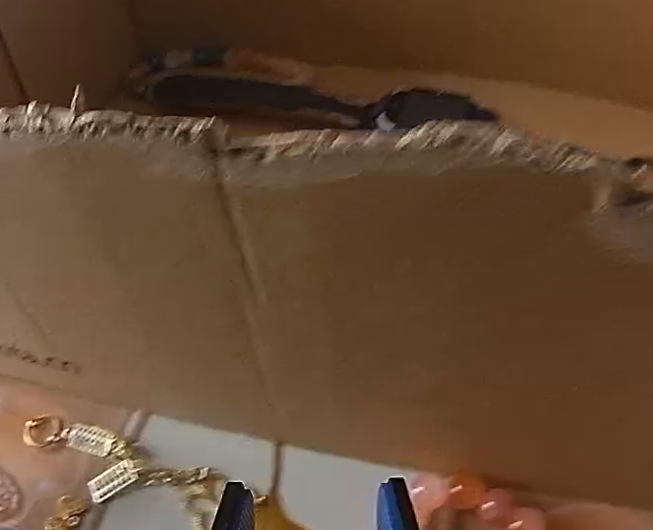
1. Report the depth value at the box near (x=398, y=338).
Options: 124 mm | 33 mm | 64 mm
124 mm
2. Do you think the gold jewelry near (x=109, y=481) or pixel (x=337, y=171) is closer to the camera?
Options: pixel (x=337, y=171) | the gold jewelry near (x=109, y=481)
pixel (x=337, y=171)
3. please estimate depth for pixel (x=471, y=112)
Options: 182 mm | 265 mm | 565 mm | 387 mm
265 mm
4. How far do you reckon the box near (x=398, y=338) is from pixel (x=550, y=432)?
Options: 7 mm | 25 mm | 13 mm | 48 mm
48 mm
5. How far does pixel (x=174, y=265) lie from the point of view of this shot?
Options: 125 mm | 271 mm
125 mm
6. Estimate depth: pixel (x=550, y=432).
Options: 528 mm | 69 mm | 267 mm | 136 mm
136 mm
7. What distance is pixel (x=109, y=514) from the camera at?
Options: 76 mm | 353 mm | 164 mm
164 mm
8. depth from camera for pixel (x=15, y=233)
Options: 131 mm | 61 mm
131 mm
